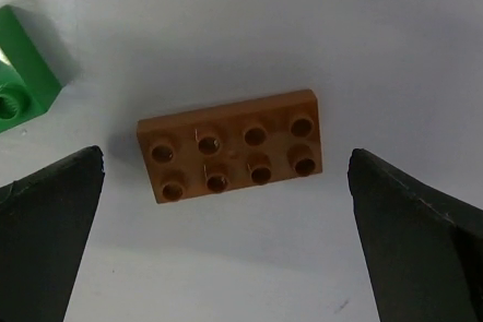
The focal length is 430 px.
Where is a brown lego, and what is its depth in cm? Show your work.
Pixel: (231, 145)
Edges: (145, 163), (319, 130)
Size in pixels = √((319 - 145)² + (163 - 130)²) = 177 px
Real size ≈ 6.1 cm
Depth = focal length × real size / size in pixels = 430 × 6.1 / 177 = 14.8 cm
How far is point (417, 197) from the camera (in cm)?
9.7
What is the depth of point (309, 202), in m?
0.176
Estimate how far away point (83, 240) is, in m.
0.134
